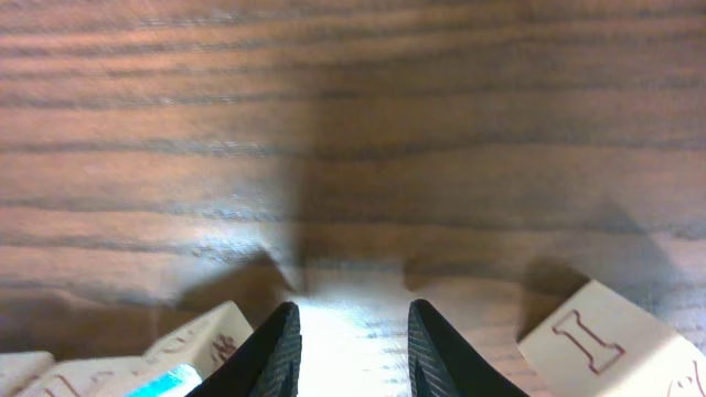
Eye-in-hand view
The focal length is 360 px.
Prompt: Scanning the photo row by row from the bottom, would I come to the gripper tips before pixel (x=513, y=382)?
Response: Nope.

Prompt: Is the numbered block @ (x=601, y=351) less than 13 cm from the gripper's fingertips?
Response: yep

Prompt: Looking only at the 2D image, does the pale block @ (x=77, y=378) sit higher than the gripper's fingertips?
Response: Nope.

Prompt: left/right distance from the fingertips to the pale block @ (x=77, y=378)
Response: In the left-right direction, the pale block @ (x=77, y=378) is displaced from the claw by 7.8 cm to the left.

